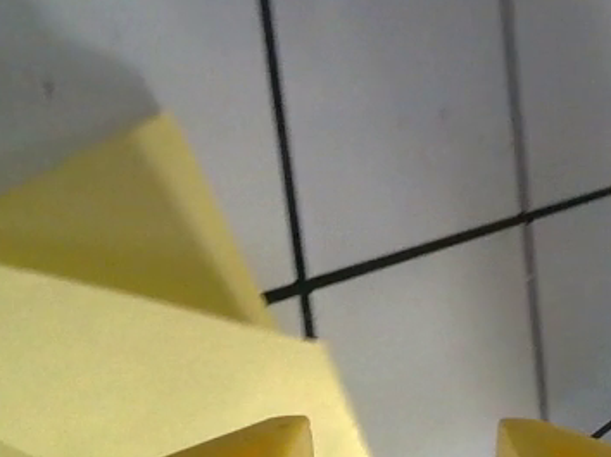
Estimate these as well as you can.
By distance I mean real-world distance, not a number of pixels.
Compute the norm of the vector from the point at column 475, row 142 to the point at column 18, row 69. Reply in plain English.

Measured point to point, the point at column 475, row 142 and the point at column 18, row 69 are 5.5 inches apart.

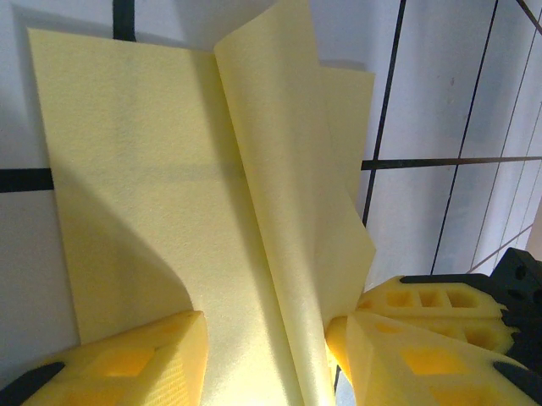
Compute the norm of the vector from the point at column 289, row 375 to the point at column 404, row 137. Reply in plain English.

Measured point to point, the point at column 289, row 375 and the point at column 404, row 137 are 4.4 inches apart.

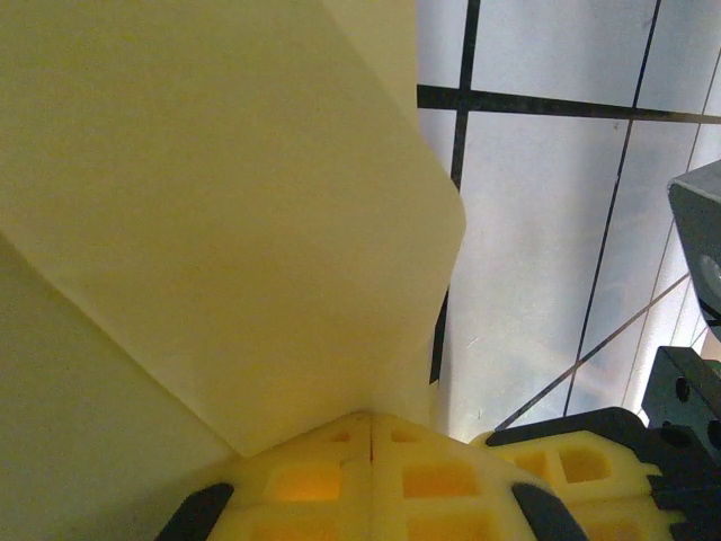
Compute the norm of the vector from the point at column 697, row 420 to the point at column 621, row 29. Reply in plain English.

Measured point to point, the point at column 697, row 420 and the point at column 621, row 29 are 4.3 inches apart.

